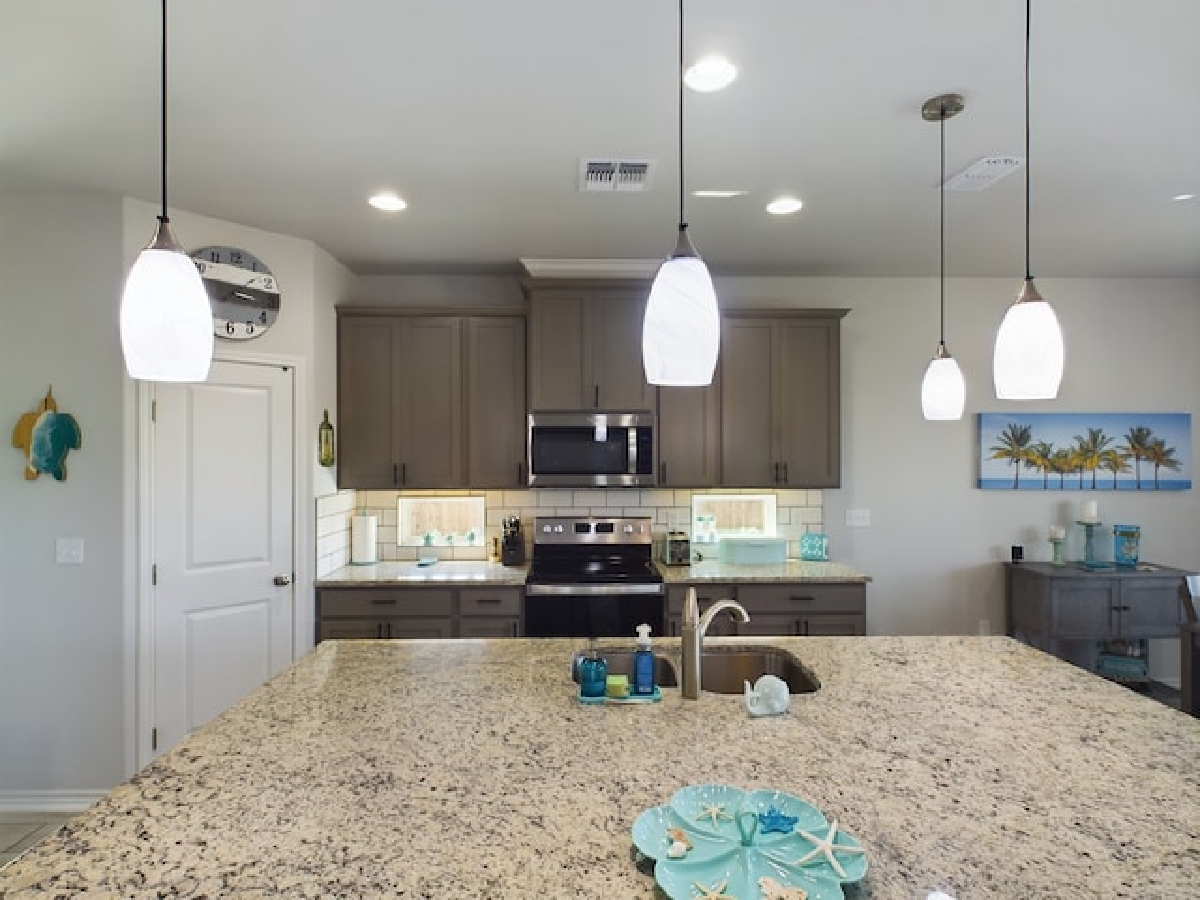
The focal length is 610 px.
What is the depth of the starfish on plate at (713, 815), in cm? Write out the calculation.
Edges: (698, 817), (733, 817)
Physical size ≈ 6.1 cm
Size in the image = 733 - 698 = 35 px
Depth = focal length * physical size / size in the image = 610 * 6.1 / 35 = 106.3 cm
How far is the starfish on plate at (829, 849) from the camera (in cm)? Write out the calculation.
Edges: (803, 855), (865, 855)
Physical size ≈ 9.6 cm
Size in the image = 865 - 803 = 62 px
Depth = focal length * physical size / size in the image = 610 * 9.6 / 62 = 94.5 cm
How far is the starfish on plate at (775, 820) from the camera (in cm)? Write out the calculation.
Edges: (757, 820), (798, 820)
Physical size ≈ 6.8 cm
Size in the image = 798 - 757 = 41 px
Depth = focal length * physical size / size in the image = 610 * 6.8 / 41 = 101.2 cm
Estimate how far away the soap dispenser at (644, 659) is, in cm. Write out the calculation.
Edges: (642, 623), (645, 696)
Physical size ≈ 19.4 cm
Size in the image = sqrt((645 - 642)^2 + (696 - 623)^2) = 73 px
Depth = focal length * physical size / size in the image = 610 * 19.4 / 73 = 162.1 cm
